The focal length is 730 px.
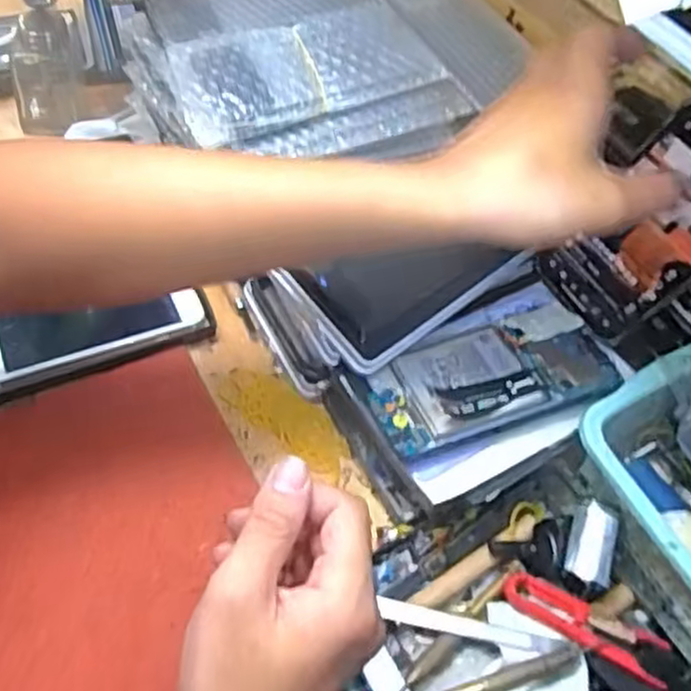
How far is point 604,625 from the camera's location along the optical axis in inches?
17.37

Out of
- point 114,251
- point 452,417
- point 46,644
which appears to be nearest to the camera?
point 114,251

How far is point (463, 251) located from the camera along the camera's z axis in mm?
488

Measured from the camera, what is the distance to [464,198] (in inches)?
13.76

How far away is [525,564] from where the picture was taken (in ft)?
1.49

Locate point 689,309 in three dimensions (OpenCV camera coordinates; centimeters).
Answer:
(21.0, -2.8, 49.3)

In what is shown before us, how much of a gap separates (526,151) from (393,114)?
0.504ft

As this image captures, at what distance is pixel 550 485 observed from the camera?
49.0 cm

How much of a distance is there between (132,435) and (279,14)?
1.026 feet

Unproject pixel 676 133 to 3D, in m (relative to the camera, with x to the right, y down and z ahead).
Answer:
(0.185, -0.124, 0.435)

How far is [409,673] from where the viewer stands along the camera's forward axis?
0.42 m

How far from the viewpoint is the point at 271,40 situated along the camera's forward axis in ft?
1.57

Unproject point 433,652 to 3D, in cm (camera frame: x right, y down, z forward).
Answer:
(4.2, 15.9, 42.8)

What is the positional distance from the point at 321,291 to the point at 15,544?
0.23 metres

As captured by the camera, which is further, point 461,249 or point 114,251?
point 461,249

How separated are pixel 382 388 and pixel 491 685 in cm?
16.2

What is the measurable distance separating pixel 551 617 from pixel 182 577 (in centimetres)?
20.2

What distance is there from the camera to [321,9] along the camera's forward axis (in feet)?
1.66

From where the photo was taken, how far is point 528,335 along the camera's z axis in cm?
49.7

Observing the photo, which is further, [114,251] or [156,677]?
[156,677]

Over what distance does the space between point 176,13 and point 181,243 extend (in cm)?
24.8

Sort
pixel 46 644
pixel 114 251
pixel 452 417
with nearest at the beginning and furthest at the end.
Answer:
pixel 114 251 → pixel 46 644 → pixel 452 417

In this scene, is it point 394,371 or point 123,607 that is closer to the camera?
point 123,607
